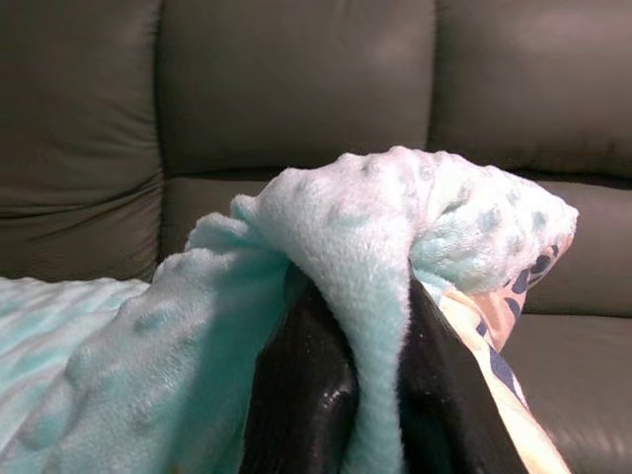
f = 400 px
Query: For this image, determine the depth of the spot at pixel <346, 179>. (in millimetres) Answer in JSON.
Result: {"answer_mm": 96}
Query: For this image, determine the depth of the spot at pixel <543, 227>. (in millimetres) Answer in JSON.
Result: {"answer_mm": 155}
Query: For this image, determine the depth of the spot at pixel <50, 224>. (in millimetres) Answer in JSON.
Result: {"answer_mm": 803}
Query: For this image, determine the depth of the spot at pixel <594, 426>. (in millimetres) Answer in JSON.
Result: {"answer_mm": 569}
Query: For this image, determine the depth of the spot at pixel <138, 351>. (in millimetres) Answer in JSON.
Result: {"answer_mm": 95}
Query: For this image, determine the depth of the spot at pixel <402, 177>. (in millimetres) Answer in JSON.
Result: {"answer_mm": 104}
